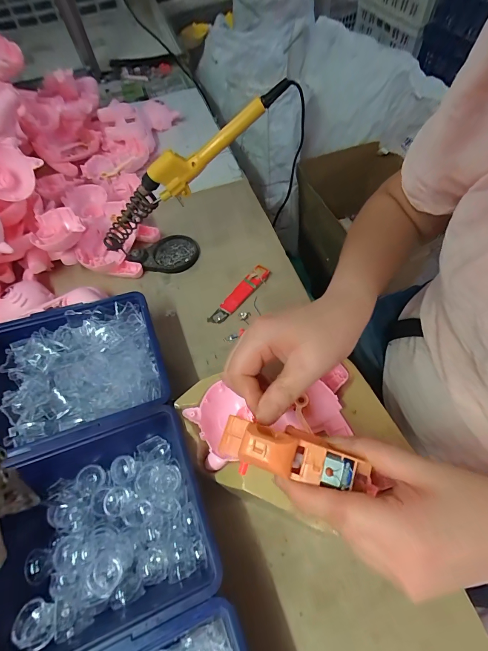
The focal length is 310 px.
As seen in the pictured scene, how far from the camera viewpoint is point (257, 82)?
825mm

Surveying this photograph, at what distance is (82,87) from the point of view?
1.992 feet

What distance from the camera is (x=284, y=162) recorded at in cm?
79.8

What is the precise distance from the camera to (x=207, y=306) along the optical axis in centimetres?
40.3

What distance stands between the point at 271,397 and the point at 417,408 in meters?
0.21

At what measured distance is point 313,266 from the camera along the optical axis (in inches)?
33.76

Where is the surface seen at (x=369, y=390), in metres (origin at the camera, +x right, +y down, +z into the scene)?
(0.119, 0.062, 0.295)

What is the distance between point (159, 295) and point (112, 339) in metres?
0.11

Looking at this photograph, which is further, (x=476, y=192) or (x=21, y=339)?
(x=21, y=339)

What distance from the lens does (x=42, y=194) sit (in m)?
0.49

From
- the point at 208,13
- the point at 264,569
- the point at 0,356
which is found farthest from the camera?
the point at 208,13

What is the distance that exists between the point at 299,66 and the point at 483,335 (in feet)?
3.38

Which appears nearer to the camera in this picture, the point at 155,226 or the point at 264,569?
the point at 264,569

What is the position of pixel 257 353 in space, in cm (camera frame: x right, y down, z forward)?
(0.9, 1.9, 21.2)

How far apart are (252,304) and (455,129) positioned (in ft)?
0.83

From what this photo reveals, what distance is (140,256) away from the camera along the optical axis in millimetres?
437

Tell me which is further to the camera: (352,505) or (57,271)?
(57,271)

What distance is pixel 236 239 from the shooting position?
1.521 feet

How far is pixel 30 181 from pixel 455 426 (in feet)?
1.82

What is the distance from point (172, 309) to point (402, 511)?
0.33 metres

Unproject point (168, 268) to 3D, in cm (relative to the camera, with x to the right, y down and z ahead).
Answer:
(-10.7, -8.1, 43.9)

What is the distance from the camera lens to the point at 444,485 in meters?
0.17

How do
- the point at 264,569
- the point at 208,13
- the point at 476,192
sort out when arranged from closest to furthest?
the point at 476,192 → the point at 264,569 → the point at 208,13
